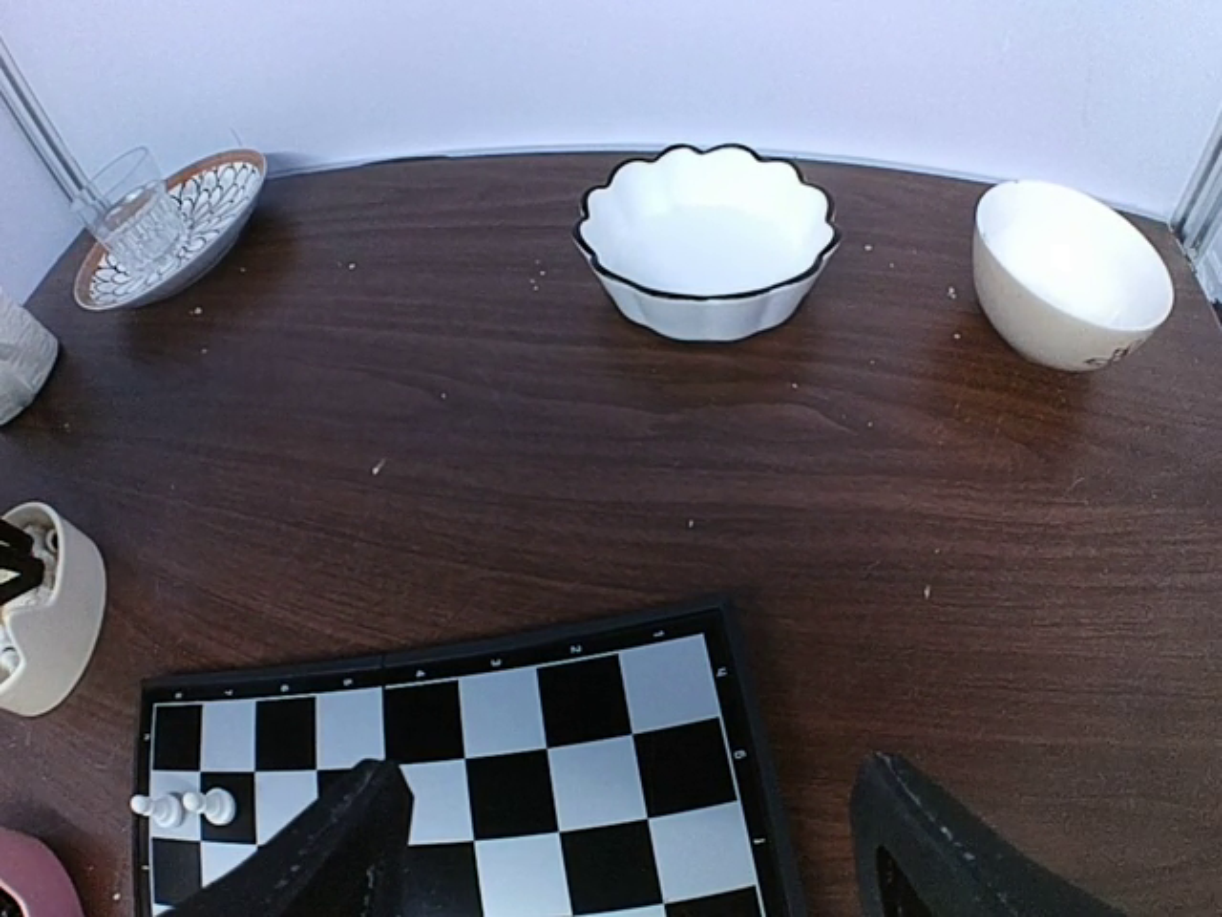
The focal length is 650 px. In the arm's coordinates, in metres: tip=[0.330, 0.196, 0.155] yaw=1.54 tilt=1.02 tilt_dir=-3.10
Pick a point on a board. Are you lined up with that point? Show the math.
Board: at (587, 763)
Where the gripper would land if it went straight down: (678, 825)
Error right in the image ≈ -0.032 m
Error up in the image ≈ 0.023 m
Image right, in the arm's axes = (cos(yaw), sin(yaw)) = (cos(1.54), sin(1.54)) = (0.031, 1.000)
Image up, in the arm's axes = (-sin(yaw), cos(yaw)) = (-1.000, 0.031)
Move = error right * image right + error up * image up = -0.032 * (0.031, 1.000) + 0.023 * (-1.000, 0.031) = (-0.024, -0.031) m
Target = tip + move = (0.330, 0.196) + (-0.024, -0.031) = (0.306, 0.165) m
Distance to move = sqrt((-0.024)^2 + (-0.031)^2) = 0.039 m
Lined up (within 0.02 m)? 0.039 >= 0.02, so no
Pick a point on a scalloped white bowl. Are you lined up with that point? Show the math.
Scalloped white bowl: at (707, 247)
Where the gripper would land if it went straight down: (678, 825)
Error right in the image ≈ 0.033 m
Error up in the image ≈ 0.298 m
Image right, in the arm's axes = (cos(yaw), sin(yaw)) = (cos(1.54), sin(1.54)) = (0.031, 1.000)
Image up, in the arm's axes = (-sin(yaw), cos(yaw)) = (-1.000, 0.031)
Move = error right * image right + error up * image up = 0.033 * (0.031, 1.000) + 0.298 * (-1.000, 0.031) = (-0.297, 0.042) m
Target = tip + move = (0.330, 0.196) + (-0.297, 0.042) = (0.033, 0.238) m
Distance to move = sqrt((-0.297)^2 + 0.042^2) = 0.300 m
Lined up (within 0.02 m)? 0.300 >= 0.02, so no
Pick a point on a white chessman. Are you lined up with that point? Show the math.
White chessman: at (218, 807)
Where the gripper would land if it went straight down: (678, 825)
Error right in the image ≈ -0.186 m
Error up in the image ≈ -0.011 m, after correcting for the viewing angle (in raw pixels, the point is above the landing spot)
Image right, in the arm's axes = (cos(yaw), sin(yaw)) = (cos(1.54), sin(1.54)) = (0.031, 1.000)
Image up, in the arm's axes = (-sin(yaw), cos(yaw)) = (-1.000, 0.031)
Move = error right * image right + error up * image up = -0.186 * (0.031, 1.000) + (-0.011) * (-1.000, 0.031) = (0.005, -0.186) m
Target = tip + move = (0.330, 0.196) + (0.005, -0.186) = (0.335, 0.010) m
Distance to move = sqrt(0.005^2 + (-0.186)^2) = 0.186 m
Lined up (within 0.02 m)? 0.186 >= 0.02, so no
